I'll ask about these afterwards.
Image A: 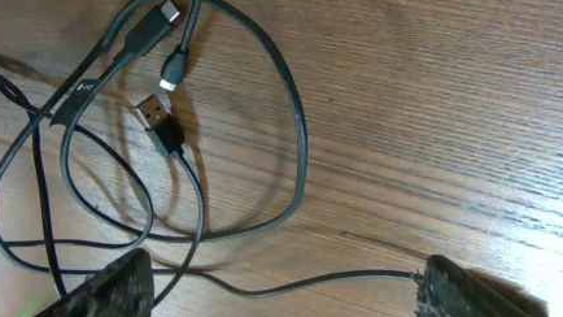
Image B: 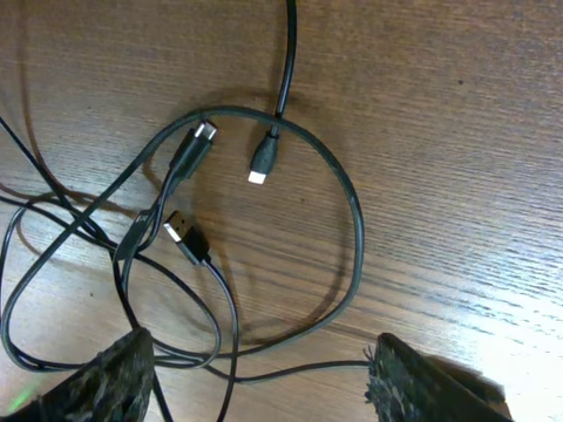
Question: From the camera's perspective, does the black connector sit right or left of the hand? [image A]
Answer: left

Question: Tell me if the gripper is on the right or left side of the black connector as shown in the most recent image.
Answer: right

